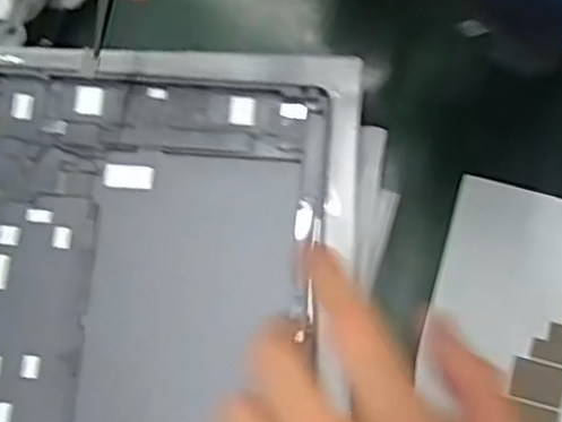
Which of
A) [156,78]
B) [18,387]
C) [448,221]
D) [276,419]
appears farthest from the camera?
[448,221]

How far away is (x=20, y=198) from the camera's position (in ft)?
1.15

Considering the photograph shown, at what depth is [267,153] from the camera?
0.35 m

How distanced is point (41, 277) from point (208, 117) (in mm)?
106

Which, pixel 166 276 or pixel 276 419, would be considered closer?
pixel 276 419

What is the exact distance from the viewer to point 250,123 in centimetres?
35.4

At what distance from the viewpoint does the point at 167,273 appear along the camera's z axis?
1.118 ft

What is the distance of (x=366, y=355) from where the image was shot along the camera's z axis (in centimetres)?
20.0

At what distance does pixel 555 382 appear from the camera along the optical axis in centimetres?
36.4

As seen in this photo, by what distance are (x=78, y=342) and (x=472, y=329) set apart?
0.640 ft

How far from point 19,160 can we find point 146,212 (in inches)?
2.51

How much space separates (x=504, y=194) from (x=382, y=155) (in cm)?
7.0

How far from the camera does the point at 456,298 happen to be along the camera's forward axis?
0.38 m

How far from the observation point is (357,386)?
195 mm

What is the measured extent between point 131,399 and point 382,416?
16.7cm

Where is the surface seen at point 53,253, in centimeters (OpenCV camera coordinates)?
(-10.2, 2.0, 34.3)

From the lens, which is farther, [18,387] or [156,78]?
[156,78]

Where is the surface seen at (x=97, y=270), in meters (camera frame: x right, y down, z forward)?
(-0.083, 0.028, 0.341)

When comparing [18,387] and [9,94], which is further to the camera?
[9,94]

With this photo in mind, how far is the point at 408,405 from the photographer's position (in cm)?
19.0

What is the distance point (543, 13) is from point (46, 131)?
22.8cm

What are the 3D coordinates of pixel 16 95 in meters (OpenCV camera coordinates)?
(-0.124, -0.054, 0.363)

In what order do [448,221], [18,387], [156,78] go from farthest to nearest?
[448,221]
[156,78]
[18,387]
